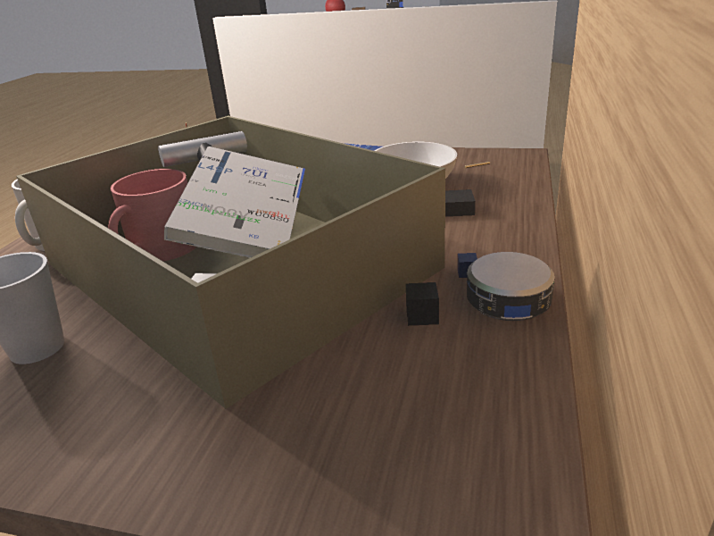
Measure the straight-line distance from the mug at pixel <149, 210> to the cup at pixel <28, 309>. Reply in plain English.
The vector from the mug at pixel <149, 210> to the cup at pixel <28, 309> has a length of 195 mm.
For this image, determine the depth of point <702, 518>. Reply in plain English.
The camera's distance to point <702, 518> comes out to 250 mm.
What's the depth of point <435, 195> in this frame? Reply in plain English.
The picture puts point <435, 195> at a depth of 600 mm.
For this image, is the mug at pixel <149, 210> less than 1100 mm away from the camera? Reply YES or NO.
YES.
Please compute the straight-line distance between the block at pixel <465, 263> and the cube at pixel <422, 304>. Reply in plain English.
The block at pixel <465, 263> and the cube at pixel <422, 304> are 101 mm apart.
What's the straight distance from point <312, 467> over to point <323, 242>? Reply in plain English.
distance from point <312, 467> to point <323, 242> is roughly 187 mm
